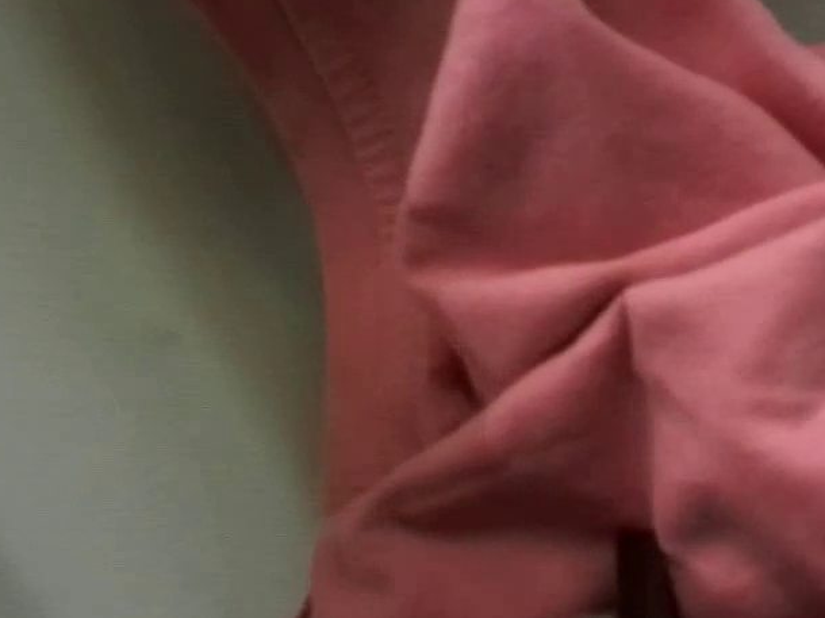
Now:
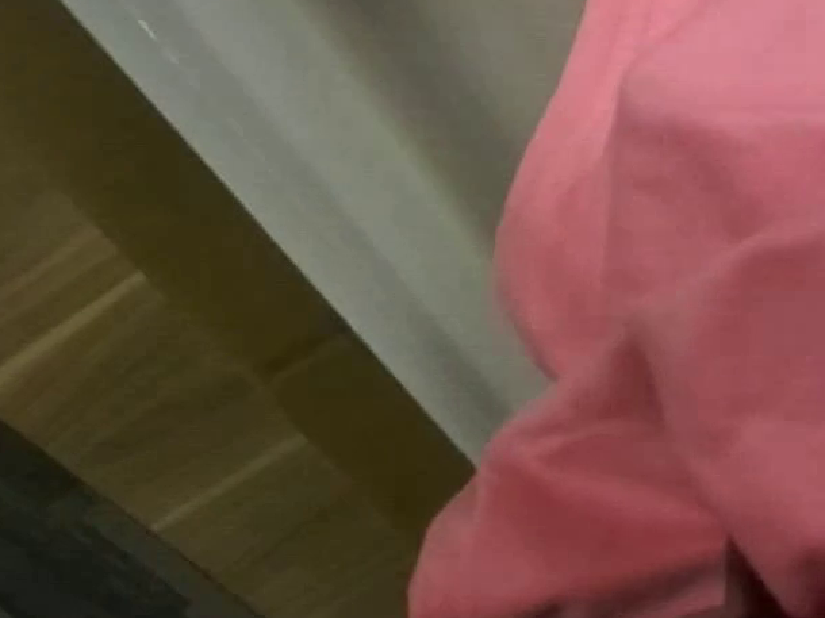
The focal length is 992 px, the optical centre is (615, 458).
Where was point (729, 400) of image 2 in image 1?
moved
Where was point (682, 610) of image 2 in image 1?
moved
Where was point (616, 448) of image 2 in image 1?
moved
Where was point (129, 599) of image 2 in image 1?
out of view
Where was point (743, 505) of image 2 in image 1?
moved
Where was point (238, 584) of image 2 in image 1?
out of view
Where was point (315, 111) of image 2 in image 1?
[177, 597]
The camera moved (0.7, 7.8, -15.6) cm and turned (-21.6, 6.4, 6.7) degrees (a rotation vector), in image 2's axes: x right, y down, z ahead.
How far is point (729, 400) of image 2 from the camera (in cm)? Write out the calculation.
Same point in image 1: it moved, so can't triangulate
Depth ≈ 13.1 cm
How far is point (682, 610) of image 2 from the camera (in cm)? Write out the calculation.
Same point in image 1: it moved, so can't triangulate
Depth ≈ 14.9 cm
